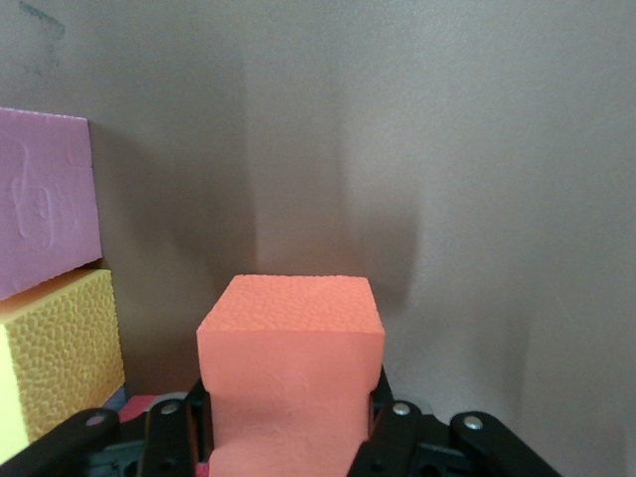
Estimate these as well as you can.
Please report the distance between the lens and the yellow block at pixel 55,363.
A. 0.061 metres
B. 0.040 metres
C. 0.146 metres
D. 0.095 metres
C. 0.146 metres

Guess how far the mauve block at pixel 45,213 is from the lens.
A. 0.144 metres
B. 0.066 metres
A. 0.144 metres

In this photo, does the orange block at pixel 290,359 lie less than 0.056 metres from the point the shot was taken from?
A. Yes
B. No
B. No

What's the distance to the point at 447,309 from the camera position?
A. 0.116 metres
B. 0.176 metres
B. 0.176 metres

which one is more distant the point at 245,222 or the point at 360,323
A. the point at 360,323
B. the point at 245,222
B. the point at 245,222

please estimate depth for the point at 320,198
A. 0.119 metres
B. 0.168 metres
B. 0.168 metres

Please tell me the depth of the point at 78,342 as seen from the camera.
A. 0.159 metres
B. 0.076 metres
A. 0.159 metres

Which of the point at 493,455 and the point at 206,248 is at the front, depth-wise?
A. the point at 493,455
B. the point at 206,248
A. the point at 493,455

